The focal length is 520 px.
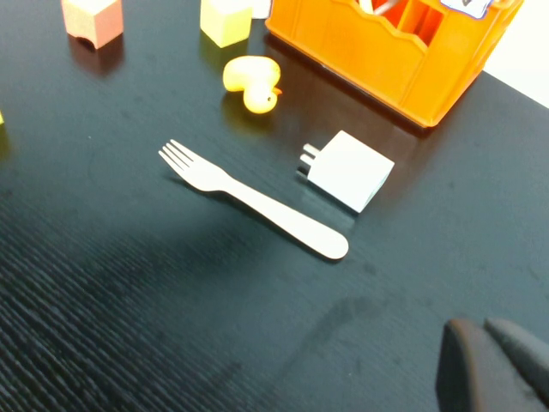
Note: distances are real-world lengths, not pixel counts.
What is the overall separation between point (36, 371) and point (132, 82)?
0.828 ft

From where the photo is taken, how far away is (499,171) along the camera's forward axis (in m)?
0.478

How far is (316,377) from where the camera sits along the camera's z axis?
13.34 inches

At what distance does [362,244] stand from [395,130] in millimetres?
134

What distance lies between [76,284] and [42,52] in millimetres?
226

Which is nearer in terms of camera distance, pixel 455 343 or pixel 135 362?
pixel 455 343

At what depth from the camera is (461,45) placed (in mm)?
420

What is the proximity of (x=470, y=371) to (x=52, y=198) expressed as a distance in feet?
1.131

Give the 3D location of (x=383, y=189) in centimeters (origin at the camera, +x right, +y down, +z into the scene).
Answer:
(9.3, -2.4, 43.9)

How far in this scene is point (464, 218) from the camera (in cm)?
43.8

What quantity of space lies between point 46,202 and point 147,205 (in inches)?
2.74

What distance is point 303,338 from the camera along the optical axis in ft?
1.154

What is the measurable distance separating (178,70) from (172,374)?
274 mm

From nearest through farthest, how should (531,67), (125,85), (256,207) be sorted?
(256,207) → (125,85) → (531,67)

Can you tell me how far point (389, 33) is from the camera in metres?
0.447

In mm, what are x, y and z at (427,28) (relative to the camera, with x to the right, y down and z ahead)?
(132, -161, 446)

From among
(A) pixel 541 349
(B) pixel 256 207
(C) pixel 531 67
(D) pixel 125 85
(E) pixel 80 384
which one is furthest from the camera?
(C) pixel 531 67

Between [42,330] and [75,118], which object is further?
[75,118]

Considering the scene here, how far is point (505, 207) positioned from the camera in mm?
455

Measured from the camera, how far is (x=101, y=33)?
1.526ft

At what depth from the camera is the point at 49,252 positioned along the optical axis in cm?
35.3

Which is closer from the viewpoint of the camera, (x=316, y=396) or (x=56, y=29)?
(x=316, y=396)

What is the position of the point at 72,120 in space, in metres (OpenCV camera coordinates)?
(-0.159, -0.077, 0.418)
